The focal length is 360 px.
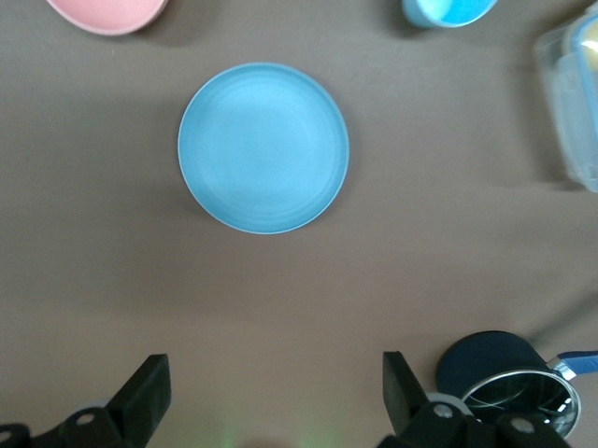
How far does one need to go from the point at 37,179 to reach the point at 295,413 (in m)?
0.518

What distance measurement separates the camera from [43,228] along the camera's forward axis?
0.480m

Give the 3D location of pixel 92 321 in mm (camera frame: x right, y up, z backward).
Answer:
(-312, -144, -535)

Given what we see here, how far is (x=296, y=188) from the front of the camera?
1.499 feet

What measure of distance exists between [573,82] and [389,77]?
7.05 inches

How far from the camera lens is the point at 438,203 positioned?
46.7cm

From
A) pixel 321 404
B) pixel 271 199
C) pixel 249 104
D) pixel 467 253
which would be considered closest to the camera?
pixel 249 104

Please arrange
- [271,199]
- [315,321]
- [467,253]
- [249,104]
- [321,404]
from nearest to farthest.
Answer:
[249,104]
[271,199]
[467,253]
[315,321]
[321,404]

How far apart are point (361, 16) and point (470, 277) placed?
367mm

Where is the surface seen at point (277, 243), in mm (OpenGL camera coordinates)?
(-33, -24, -488)

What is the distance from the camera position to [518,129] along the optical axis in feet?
1.417

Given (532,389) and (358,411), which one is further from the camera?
(358,411)

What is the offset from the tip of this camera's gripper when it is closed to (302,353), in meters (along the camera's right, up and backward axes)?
(0.012, -0.137, -0.392)

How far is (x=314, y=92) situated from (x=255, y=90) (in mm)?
68

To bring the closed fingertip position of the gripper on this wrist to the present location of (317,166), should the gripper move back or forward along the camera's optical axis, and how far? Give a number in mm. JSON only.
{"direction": "forward", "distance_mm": 283}

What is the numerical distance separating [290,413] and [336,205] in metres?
0.373

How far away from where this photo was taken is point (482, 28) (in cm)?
39.3

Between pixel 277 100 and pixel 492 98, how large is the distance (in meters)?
0.252

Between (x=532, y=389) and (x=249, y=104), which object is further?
(x=532, y=389)

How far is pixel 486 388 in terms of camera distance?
1.703ft

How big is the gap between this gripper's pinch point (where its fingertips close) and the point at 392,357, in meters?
0.053

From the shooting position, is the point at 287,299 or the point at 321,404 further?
the point at 321,404

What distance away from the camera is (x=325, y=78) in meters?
0.413

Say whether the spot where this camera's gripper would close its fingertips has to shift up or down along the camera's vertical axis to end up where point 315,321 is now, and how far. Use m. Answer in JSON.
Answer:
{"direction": "down", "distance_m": 0.082}

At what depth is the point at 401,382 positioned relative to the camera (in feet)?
0.397

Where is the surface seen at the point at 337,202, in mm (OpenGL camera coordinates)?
(47, 30, -467)

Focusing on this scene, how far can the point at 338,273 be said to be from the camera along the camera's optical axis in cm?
50.4
